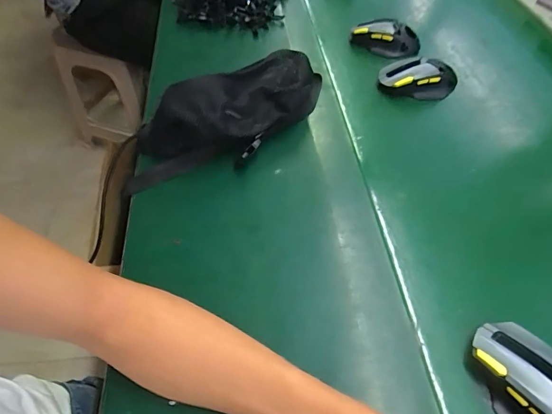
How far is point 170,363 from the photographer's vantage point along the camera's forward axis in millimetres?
301

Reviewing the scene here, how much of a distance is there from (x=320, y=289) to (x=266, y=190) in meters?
0.145

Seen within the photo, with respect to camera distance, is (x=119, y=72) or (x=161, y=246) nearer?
(x=161, y=246)

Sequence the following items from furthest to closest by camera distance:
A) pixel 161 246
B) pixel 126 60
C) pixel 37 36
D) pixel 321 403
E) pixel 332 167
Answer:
pixel 37 36, pixel 126 60, pixel 332 167, pixel 161 246, pixel 321 403

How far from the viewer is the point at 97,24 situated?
1035 mm

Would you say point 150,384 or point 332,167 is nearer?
point 150,384

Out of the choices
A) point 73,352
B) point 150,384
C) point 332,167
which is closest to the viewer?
point 150,384

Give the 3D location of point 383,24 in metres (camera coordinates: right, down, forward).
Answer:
(0.178, -0.305, 0.645)

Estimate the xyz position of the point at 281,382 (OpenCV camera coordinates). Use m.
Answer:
(0.004, 0.138, 0.296)

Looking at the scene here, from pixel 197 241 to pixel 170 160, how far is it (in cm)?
12.6

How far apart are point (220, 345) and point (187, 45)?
61.6 centimetres

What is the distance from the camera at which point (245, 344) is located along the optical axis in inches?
12.52

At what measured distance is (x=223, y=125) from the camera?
464 millimetres

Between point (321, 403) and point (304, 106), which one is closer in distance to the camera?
point (321, 403)

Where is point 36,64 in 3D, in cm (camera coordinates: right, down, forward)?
(-114.3, -68.2, 171.1)

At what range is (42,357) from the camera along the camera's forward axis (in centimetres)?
59.3

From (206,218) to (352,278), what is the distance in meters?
0.187

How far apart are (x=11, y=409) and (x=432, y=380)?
414 millimetres

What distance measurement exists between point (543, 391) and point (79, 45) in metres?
1.366

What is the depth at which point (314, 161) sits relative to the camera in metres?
0.509

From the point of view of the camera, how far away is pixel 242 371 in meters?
0.303

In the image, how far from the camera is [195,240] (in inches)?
17.51

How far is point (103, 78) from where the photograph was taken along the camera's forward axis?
5.102ft
